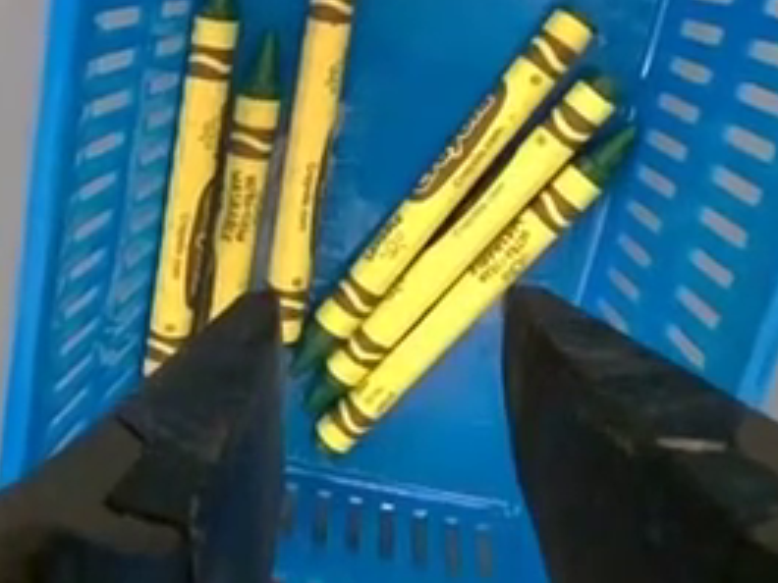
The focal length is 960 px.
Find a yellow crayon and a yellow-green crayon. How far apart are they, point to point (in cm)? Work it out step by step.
Yellow crayon: pixel (561, 39), depth ≈ 17.8 cm
Yellow-green crayon: pixel (561, 201), depth ≈ 18.2 cm
Difference in the image plane ≈ 3.0 cm
Depth difference = 18.2 − 17.8 = 0.4 cm
Straight-line distance = √(difference in the image plane² + depth difference²) = √(3.0² + 0.4²) = 3.0 cm
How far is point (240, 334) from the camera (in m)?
0.090
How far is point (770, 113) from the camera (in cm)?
14.4
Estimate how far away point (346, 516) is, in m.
0.206
